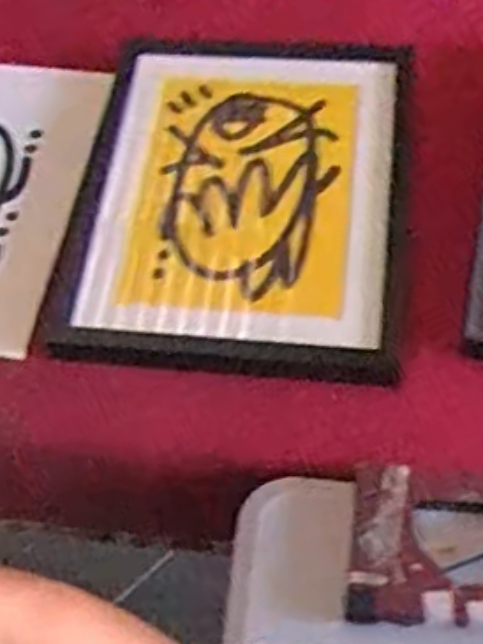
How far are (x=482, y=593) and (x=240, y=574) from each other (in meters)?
0.18

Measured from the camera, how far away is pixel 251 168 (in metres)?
0.99

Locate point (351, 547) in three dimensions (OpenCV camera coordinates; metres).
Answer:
(0.085, 0.175, 0.767)

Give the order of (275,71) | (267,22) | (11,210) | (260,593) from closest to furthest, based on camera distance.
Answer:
1. (260,593)
2. (11,210)
3. (275,71)
4. (267,22)

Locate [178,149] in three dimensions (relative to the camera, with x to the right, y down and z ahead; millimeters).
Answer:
(-63, -172, 996)

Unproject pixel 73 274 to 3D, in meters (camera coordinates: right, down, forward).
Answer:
(-0.154, -0.043, 0.901)

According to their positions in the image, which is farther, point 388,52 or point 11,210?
point 388,52

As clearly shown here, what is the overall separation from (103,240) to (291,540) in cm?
32.9

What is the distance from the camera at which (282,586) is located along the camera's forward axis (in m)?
0.76

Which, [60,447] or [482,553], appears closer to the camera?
[482,553]

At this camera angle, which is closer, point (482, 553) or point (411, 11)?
point (482, 553)

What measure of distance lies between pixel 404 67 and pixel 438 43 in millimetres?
68

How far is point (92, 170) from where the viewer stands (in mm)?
975

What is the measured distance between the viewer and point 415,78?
1.07 m

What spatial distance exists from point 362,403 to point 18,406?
31.1 cm

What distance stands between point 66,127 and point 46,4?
9.71 inches

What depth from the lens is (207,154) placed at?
99.5cm

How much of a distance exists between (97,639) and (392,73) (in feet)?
2.47

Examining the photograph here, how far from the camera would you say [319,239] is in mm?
930

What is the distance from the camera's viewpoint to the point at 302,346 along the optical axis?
0.86 m

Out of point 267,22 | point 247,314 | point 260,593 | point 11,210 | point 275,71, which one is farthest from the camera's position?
point 267,22

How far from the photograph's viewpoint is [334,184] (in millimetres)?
966

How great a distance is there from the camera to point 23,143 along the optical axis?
3.422ft
